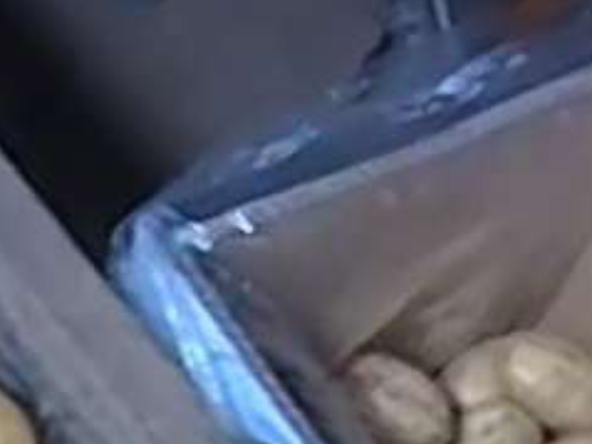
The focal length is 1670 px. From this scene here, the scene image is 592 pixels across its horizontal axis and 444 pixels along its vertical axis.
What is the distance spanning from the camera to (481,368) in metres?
0.817

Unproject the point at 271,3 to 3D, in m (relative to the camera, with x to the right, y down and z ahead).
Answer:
(-0.027, -0.234, 1.803)

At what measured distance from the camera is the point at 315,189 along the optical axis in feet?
2.026

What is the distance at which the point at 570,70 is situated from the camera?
677 mm

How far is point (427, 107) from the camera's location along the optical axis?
650mm

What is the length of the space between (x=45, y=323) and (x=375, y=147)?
0.149 m

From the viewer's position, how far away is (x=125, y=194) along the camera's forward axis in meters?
1.952

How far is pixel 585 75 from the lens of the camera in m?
0.672

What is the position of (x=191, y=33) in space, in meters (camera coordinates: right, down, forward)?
(-0.114, -0.205, 1.822)

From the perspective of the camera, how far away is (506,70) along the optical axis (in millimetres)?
661

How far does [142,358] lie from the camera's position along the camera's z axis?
548 mm

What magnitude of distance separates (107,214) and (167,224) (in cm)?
135.5

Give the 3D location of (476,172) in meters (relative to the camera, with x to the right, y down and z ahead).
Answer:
(0.068, -0.019, 0.646)

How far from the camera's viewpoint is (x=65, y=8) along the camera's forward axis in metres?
1.859
